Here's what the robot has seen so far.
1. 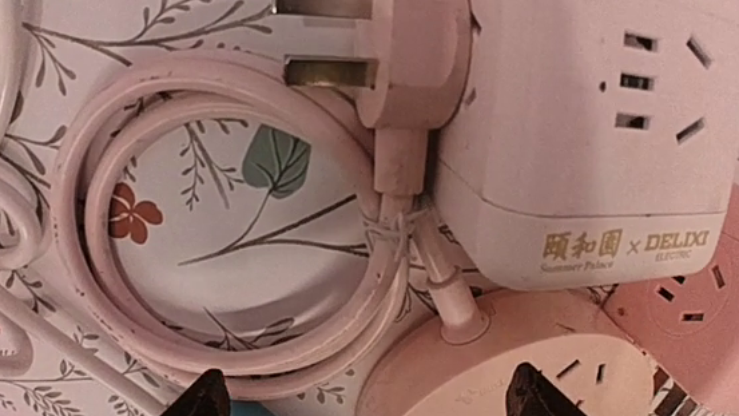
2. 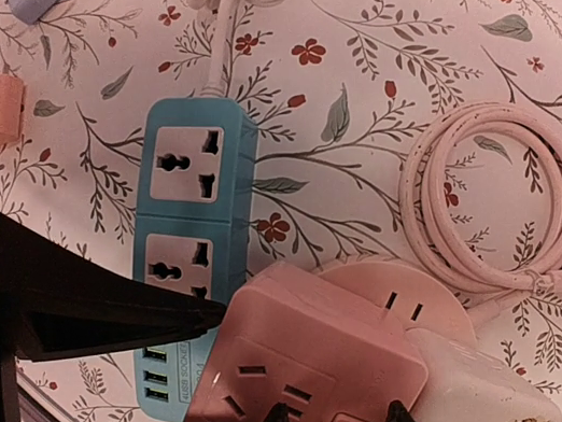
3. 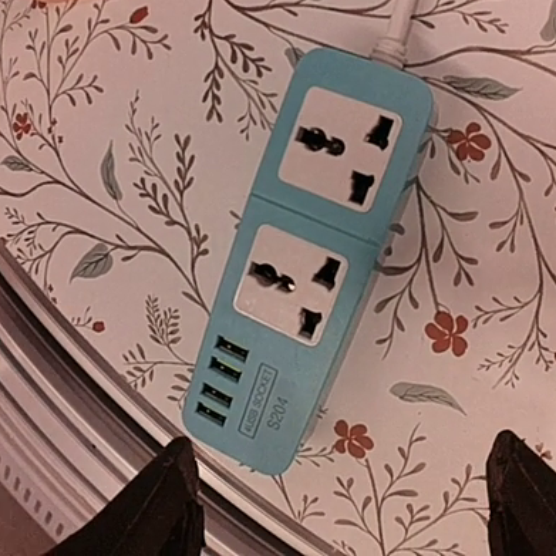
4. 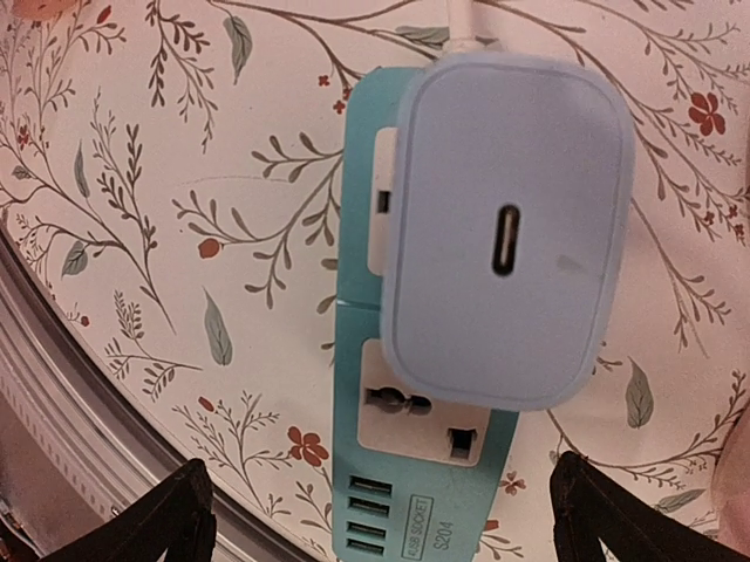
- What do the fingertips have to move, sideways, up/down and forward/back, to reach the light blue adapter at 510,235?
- Looks like 1.3cm to the right, 7.4cm up and 2.2cm back.
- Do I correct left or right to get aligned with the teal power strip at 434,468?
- Hmm, right.
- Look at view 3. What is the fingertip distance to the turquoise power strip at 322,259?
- Around 7.7cm, I'd say.
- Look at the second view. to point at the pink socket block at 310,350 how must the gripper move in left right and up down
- 0.7cm to the left and 1.9cm up should do it.
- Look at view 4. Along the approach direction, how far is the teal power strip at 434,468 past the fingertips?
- Close to 0.7cm.
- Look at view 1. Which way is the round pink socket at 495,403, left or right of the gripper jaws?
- Should be right.
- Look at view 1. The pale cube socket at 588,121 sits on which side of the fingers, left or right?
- Right, as far as I can tell.
